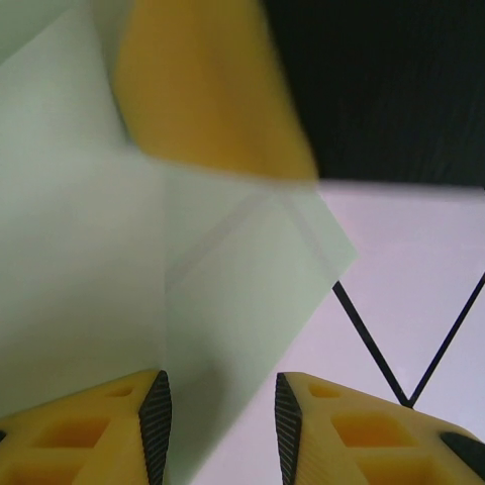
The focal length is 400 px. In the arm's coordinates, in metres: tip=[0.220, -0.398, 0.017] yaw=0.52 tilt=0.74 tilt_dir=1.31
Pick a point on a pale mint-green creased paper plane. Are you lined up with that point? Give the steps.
Pale mint-green creased paper plane: pixel (68, 262)
Where the gripper would land, going straight down: (201, 380)
Error right in the picture ~ -0.033 m
Error up in the picture ~ 0.031 m
Picture right, in the arm's axes = (cos(yaw), sin(yaw)) = (cos(0.52), sin(0.52)) = (0.868, 0.497)
Picture up, in the arm's axes = (-sin(yaw), cos(yaw)) = (-0.497, 0.868)
Move = error right * picture right + error up * picture up = -0.033 * (0.868, 0.497) + 0.031 * (-0.497, 0.868) = (-0.044, 0.011) m
Target = tip + move = (0.220, -0.398) + (-0.044, 0.011) = (0.176, -0.387) m
Length of the move = sqrt((-0.044)**2 + 0.011**2) = 0.045 m
Lined up (within 0.02 m)? 0.045 >= 0.02, so no
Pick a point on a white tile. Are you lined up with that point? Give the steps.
White tile: pixel (483, 388)
Where the gripper would land, going straight down: (201, 380)
Error right in the picture ~ 0.144 m
Error up in the picture ~ -0.026 m
Picture right, in the arm's axes = (cos(yaw), sin(yaw)) = (cos(0.52), sin(0.52)) = (0.868, 0.497)
Picture up, in the arm's axes = (-sin(yaw), cos(yaw)) = (-0.497, 0.868)
Move = error right * picture right + error up * picture up = 0.144 * (0.868, 0.497) + (-0.026) * (-0.497, 0.868) = (0.138, 0.049) m
Target = tip + move = (0.220, -0.398) + (0.138, 0.049) = (0.358, -0.349) m
Length of the move = sqrt(0.138**2 + 0.049**2) = 0.146 m
Lined up (within 0.02 m)? 0.146 >= 0.02, so no
